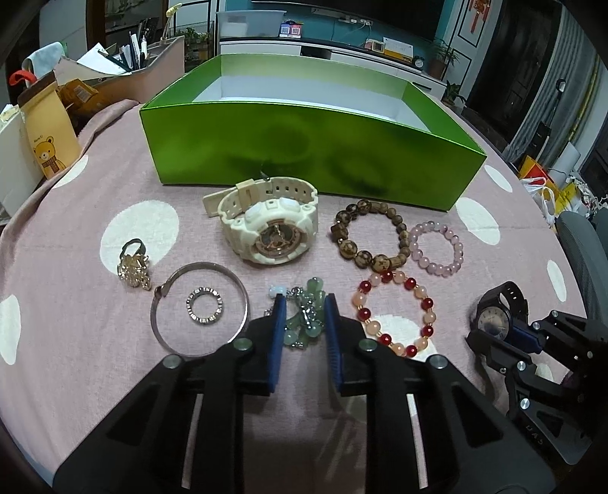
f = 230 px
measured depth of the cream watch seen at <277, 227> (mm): 126
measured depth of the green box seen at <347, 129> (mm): 138
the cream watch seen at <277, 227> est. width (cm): 5.4
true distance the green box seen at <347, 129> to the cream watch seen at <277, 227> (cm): 7.9
